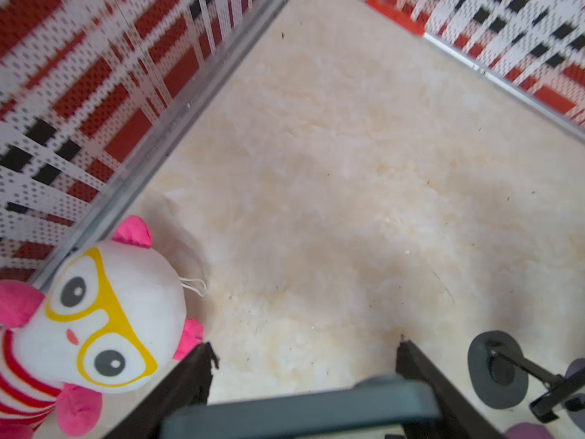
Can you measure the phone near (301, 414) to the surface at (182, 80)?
43.1 centimetres
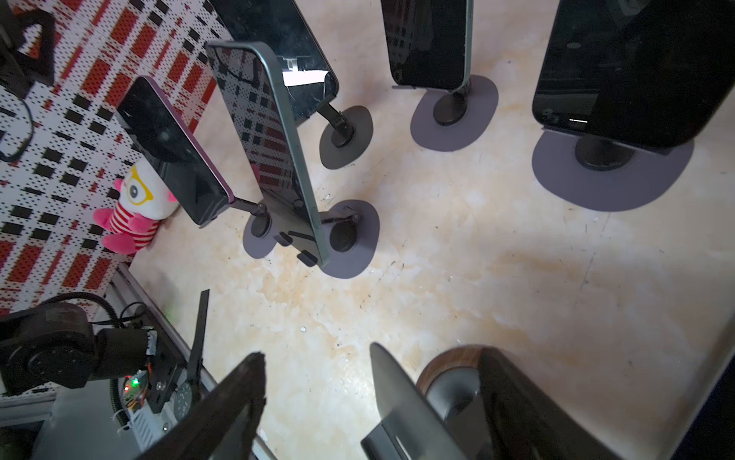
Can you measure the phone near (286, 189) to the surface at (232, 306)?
24.5 centimetres
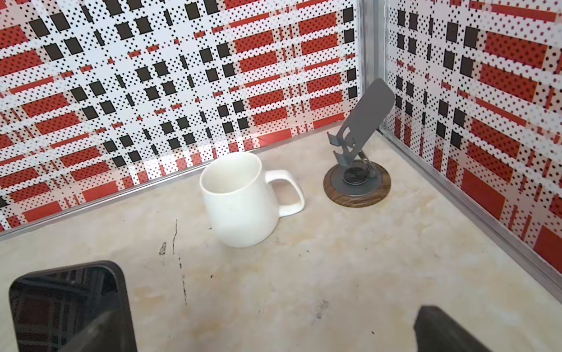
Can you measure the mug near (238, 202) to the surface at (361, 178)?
18.5 centimetres
